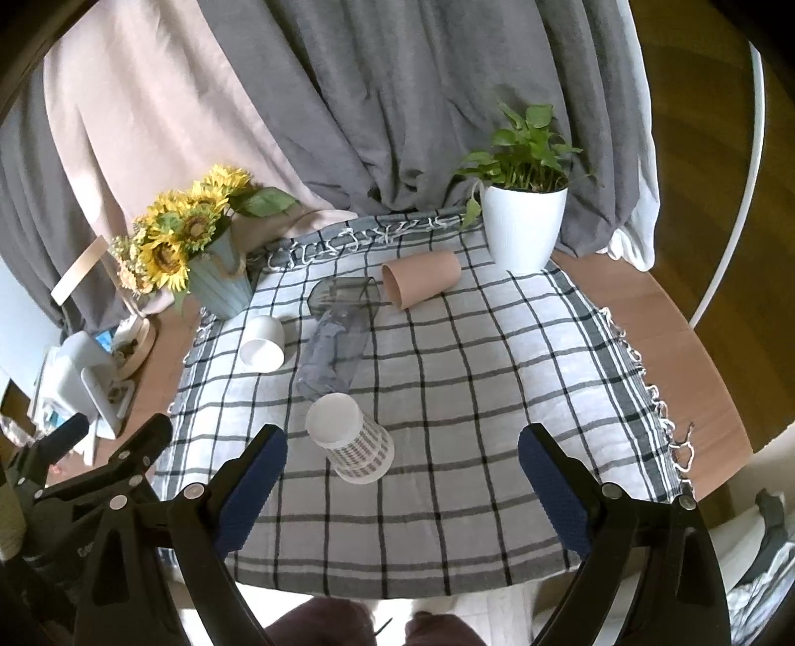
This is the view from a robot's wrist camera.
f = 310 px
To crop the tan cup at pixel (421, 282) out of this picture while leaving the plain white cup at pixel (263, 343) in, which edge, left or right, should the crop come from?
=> right
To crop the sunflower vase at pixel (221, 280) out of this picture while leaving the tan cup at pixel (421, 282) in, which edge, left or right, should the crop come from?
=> left
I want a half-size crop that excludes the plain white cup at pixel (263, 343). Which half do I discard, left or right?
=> left
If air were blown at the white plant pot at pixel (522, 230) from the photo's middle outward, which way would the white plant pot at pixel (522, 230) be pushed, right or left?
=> right
